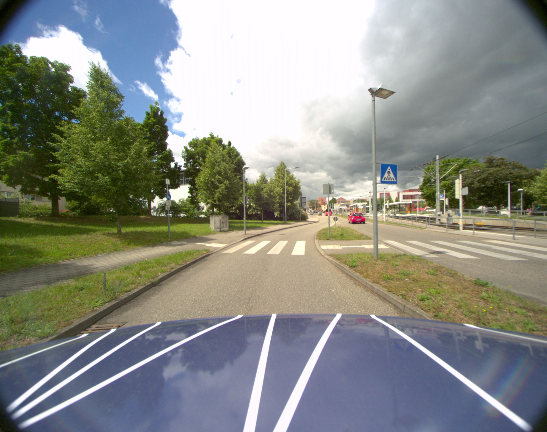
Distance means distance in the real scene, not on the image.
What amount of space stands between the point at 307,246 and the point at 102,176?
33.6ft

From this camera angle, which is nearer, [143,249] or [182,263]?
[182,263]

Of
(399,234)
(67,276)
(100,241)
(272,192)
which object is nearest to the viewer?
(67,276)

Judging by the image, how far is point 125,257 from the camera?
762cm

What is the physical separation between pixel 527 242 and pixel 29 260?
19.7 meters

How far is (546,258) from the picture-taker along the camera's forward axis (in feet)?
20.1

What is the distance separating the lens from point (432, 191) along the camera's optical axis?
144 ft

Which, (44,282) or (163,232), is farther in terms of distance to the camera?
(163,232)

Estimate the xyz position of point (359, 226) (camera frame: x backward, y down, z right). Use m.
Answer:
(-21.83, 0.95, 9.68)

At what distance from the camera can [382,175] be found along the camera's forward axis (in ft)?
17.7

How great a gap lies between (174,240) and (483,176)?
1665 inches

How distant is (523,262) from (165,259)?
11.4 metres

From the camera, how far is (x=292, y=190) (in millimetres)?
30506

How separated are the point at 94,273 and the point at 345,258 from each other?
7923 mm

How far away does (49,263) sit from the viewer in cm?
615

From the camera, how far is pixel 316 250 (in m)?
8.72

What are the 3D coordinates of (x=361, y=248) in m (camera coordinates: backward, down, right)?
(-8.74, 1.39, 3.96)

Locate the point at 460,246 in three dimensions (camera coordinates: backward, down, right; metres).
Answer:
(-8.51, 1.26, 8.24)

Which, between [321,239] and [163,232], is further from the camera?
[163,232]

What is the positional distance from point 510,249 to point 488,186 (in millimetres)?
35520

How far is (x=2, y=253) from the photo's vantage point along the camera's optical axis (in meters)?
6.06

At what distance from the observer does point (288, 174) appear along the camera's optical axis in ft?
105

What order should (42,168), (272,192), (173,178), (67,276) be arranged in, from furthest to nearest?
(272,192) > (173,178) > (42,168) > (67,276)
